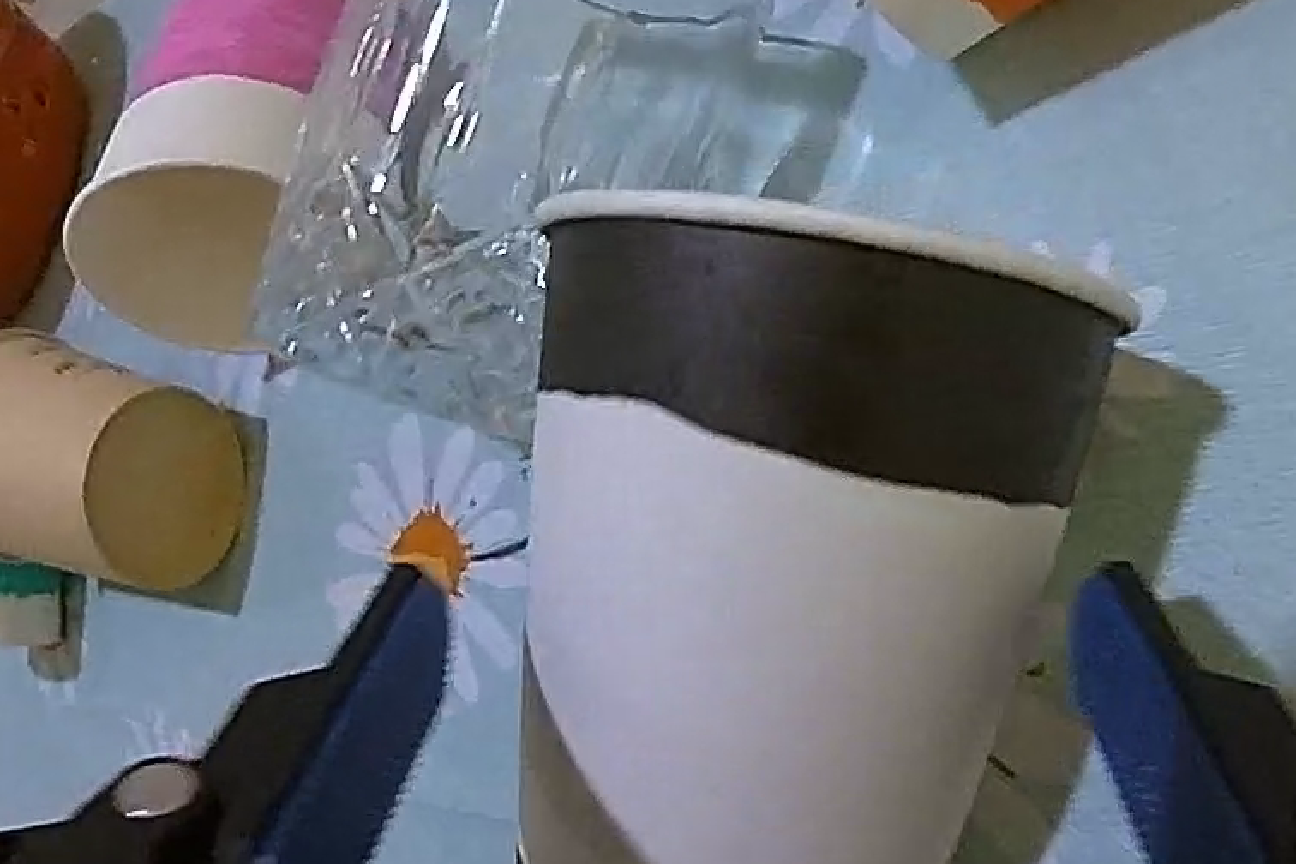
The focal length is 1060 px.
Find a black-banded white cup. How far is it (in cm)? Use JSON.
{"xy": [808, 427], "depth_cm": 9.7}
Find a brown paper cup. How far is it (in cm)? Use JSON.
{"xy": [64, 460], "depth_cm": 20.7}
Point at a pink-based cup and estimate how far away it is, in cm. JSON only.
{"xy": [168, 227], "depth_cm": 19.6}
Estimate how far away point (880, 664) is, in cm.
9.9
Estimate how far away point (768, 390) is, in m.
0.098
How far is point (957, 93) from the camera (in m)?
0.172
